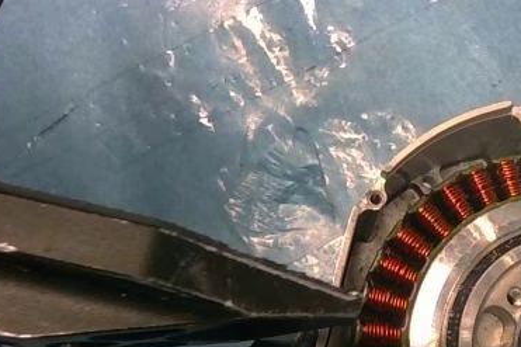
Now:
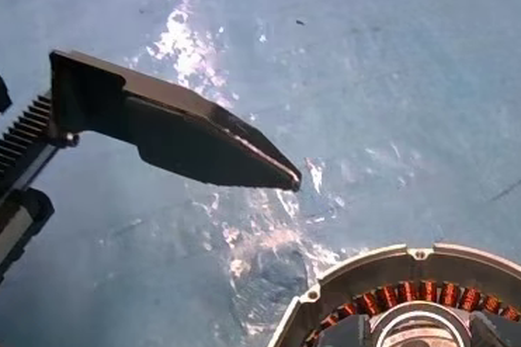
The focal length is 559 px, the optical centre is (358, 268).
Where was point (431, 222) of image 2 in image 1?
[482, 58]
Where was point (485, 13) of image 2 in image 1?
out of view
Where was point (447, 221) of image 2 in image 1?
[504, 52]
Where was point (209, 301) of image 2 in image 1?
[194, 212]
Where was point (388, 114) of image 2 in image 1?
out of view
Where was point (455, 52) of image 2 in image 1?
out of view
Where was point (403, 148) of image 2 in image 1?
out of view
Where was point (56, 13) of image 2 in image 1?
out of view
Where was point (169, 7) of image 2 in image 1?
out of view
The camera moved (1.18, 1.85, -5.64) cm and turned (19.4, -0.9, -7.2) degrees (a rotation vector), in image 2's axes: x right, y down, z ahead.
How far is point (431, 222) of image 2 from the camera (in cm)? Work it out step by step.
Match in image 1: (482, 58)
Lens distortion: small
Without the rotation = (482, 58) rotated by (-19.4, 0.9, 7.2) degrees = (496, 272)
Disparity in x = 496 - 431 = 65 px
Pixels from centre = 496 - 358 = 138 px
Depth = (focal length * move right - pixels from centre * move ahead) / disparity = (559 * 1.18 - 138 * (-5.64)) / 65 = (659.62 - (-778.32)) / 65 = 1437.94 / 65 = 22.1 cm
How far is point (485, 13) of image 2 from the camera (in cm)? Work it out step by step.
Match in image 1: out of view, so can't triangulate
Depth: about 28.1 cm
